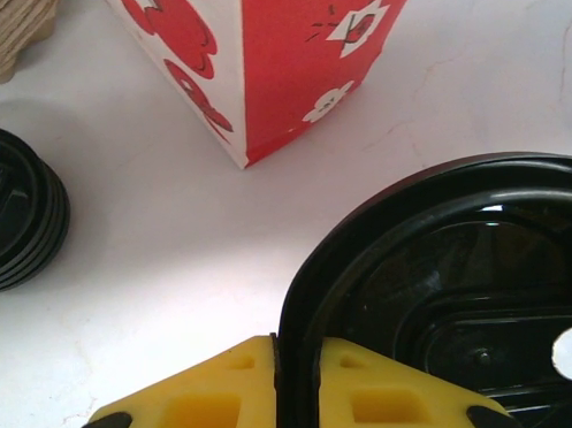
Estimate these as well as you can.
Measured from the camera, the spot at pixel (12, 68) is 300 mm away.
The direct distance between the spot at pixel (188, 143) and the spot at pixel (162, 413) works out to 260 mm.
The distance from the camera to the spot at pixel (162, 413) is 66 mm.
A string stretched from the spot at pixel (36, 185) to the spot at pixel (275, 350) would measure 215 mm.
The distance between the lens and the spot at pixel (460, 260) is 98 mm.
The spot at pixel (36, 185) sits 248 mm from the camera.
